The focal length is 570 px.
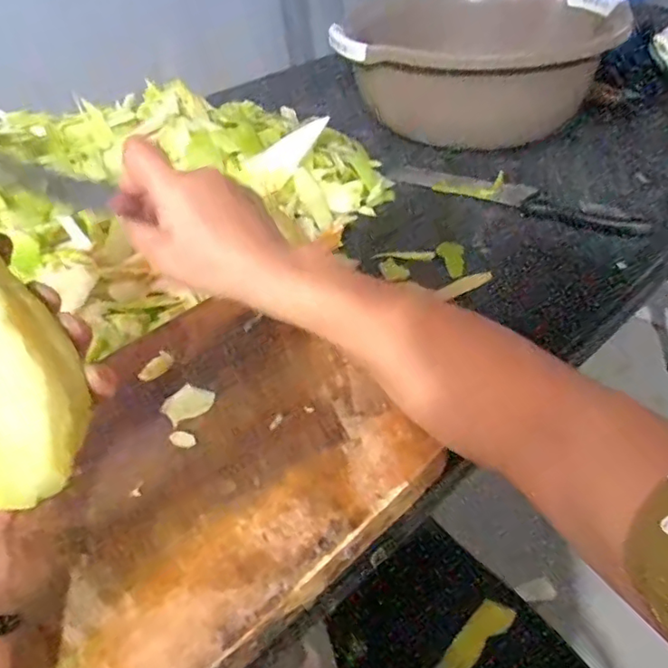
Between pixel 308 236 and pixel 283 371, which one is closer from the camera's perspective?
pixel 283 371

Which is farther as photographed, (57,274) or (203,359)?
(57,274)

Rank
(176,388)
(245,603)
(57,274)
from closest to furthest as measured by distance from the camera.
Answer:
(245,603) < (176,388) < (57,274)

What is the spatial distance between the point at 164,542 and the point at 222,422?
85 mm

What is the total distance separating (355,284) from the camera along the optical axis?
34.5 centimetres

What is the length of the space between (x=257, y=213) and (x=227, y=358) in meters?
0.117

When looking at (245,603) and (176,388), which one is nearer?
(245,603)

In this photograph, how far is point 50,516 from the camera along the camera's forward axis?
329mm

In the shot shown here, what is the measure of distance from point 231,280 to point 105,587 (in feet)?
0.587

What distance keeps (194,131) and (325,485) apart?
1.478 feet

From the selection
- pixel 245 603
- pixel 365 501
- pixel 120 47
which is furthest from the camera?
pixel 120 47

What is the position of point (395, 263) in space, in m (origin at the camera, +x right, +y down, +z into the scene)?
(0.058, -0.067, 0.540)

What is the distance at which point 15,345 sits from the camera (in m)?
0.243

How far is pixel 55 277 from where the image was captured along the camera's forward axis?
1.605ft

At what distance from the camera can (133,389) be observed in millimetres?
402

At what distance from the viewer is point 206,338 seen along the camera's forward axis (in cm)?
42.9

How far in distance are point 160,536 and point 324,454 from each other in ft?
0.339

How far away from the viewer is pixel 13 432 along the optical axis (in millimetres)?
233

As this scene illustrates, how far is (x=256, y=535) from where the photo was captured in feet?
1.017

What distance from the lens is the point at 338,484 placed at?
33.1 cm

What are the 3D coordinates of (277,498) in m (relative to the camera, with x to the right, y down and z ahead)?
(-0.033, 0.096, 0.327)

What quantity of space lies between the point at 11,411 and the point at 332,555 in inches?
6.74

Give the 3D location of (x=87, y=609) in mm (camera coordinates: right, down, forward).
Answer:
(-125, 140, 288)
